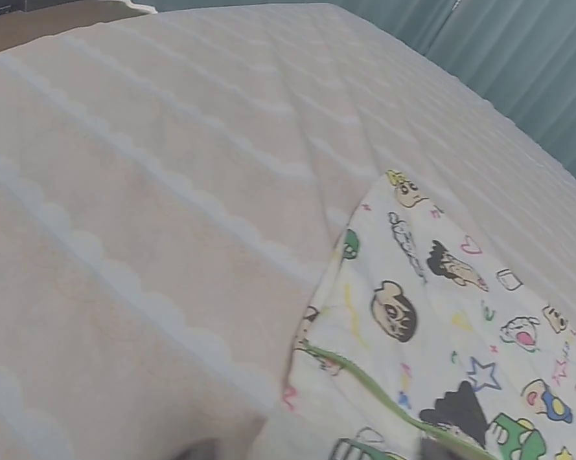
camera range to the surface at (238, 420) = 5.2 inches
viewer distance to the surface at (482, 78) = 45.0 inches
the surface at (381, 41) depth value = 32.8 inches
